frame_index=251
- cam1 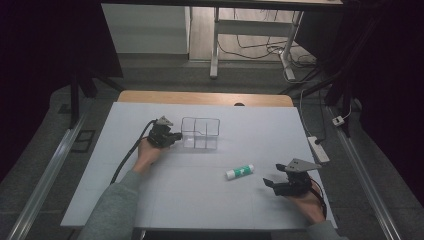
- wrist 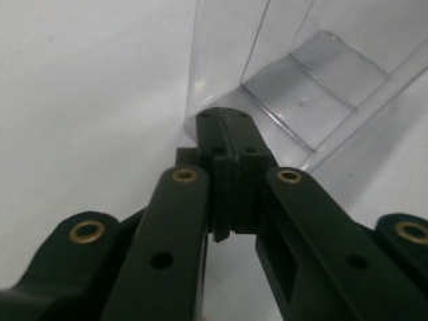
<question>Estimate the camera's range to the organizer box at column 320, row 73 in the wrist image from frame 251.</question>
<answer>Around 17.5 centimeters.</answer>
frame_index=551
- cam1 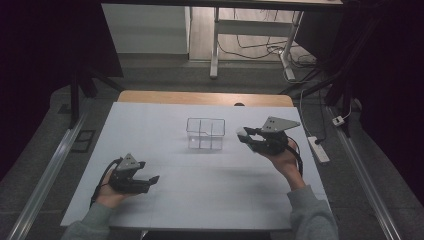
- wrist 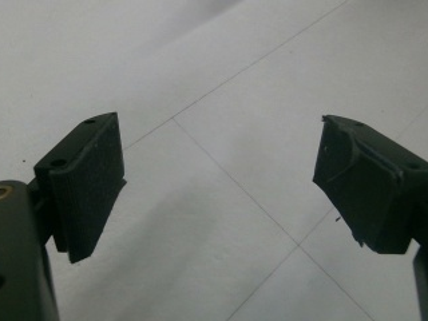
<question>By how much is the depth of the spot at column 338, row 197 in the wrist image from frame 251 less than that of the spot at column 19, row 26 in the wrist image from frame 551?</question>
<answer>5.2 centimeters.</answer>
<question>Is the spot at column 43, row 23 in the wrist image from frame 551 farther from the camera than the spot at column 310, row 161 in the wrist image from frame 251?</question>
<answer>Yes.</answer>
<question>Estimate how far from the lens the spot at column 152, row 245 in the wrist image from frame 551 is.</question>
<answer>Around 13.0 centimeters.</answer>
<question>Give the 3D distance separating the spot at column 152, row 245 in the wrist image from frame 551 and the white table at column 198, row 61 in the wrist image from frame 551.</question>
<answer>Around 11.7 centimeters.</answer>
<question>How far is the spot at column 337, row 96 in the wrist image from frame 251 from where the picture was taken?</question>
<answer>Around 16.7 centimeters.</answer>
